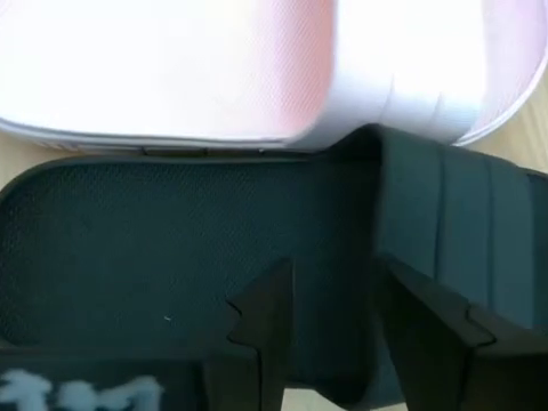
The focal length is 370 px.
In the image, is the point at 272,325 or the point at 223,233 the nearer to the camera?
the point at 272,325

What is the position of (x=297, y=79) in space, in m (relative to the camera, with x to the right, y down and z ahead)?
(0.009, -0.049, 0.144)

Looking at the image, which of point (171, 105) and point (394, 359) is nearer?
point (394, 359)

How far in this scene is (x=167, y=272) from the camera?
13.7cm

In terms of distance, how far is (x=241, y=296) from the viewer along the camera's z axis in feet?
0.26

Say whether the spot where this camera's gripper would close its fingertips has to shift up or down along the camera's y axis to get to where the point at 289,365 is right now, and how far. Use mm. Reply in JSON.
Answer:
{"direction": "down", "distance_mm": 39}

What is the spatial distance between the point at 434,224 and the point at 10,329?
0.14m

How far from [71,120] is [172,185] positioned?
0.04 m

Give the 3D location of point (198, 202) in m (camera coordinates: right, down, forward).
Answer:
(-0.028, -0.001, 0.142)

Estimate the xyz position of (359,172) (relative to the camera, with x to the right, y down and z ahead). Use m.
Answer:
(0.033, -0.013, 0.144)

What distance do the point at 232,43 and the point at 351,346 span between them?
0.411ft

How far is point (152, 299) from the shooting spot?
5.31 inches

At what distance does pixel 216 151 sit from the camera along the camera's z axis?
15.1 cm

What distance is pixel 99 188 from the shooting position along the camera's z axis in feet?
0.45

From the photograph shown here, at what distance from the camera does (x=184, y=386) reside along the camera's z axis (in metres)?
0.04

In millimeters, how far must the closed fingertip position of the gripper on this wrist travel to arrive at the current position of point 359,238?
33

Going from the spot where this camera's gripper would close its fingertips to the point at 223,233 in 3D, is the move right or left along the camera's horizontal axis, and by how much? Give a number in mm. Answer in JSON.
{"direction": "left", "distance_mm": 36}

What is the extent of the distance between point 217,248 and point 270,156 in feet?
0.14

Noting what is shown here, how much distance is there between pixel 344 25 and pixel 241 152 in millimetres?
60

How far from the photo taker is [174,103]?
0.15 meters

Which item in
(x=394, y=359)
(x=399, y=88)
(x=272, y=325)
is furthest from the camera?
(x=399, y=88)

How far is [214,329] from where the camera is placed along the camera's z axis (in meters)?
0.07

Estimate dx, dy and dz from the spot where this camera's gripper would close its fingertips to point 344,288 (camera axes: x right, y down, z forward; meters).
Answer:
(0.008, 0.011, 0.026)

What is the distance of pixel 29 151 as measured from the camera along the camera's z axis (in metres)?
0.16

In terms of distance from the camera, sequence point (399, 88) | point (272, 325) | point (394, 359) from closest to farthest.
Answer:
point (272, 325), point (394, 359), point (399, 88)

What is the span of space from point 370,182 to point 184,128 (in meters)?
0.07

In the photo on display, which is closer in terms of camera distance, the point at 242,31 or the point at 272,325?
the point at 272,325
